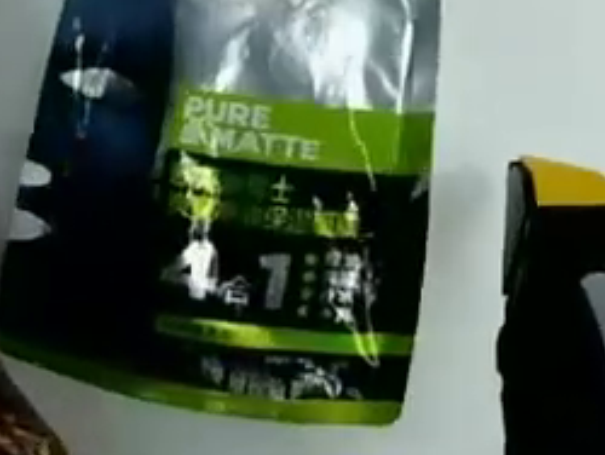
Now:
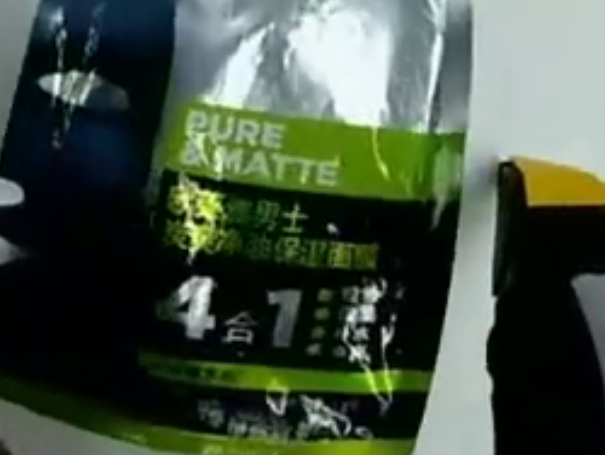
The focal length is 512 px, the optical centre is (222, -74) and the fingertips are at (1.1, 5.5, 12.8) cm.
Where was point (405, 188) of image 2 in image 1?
[381, 163]
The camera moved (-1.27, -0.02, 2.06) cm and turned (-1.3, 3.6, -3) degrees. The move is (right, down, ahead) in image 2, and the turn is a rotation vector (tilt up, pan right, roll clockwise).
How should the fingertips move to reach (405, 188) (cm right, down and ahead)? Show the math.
Match in image 1: (381, 163)
Lens distortion: too large to triangulate
Estimated depth ≈ 10.8 cm
Right of the camera ≈ 4.5 cm
Down from the camera ≈ 6.4 cm
From the fingertips = (right, down, depth) − fingertips = (4.5, 6.4, 10.8) − (1.1, 5.5, 12.8) = (3.4, 0.9, -2.0) cm
Would the fingertips close on that exact spot? maybe
